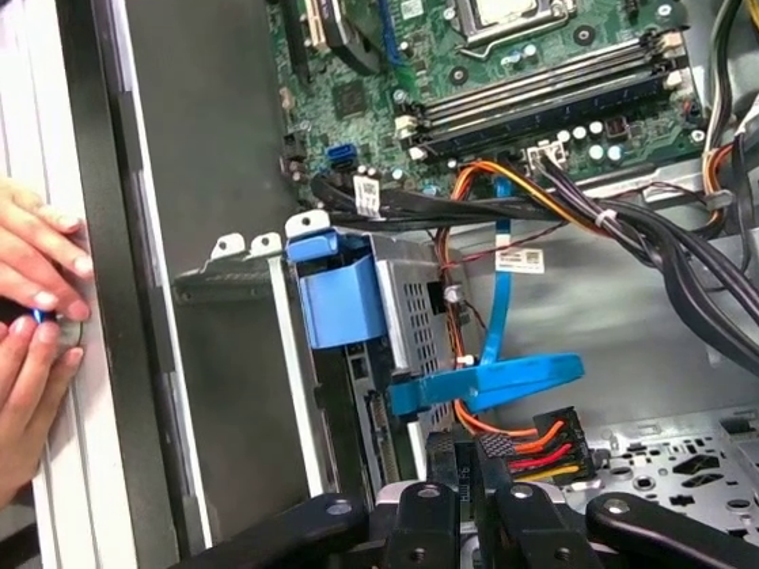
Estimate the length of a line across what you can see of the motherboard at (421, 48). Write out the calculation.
True size ≈ 25.5 cm
Endpoints: (277, 64), (683, 19)
Size in the image = √((683 - 277)² + (64 - 19)²) = 408 px
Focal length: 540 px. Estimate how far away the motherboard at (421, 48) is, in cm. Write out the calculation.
Distance from the camera = focal length · true size / size in the image = 540 · 25.5 / 408 = 33.8 cm
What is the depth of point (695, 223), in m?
0.300
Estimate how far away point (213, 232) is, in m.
0.253
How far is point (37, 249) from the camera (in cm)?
41.3
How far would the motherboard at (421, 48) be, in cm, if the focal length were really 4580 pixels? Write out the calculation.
Distance from the camera = focal length · true size / size in the image = 4580 · 25.5 / 408 = 286.2 cm
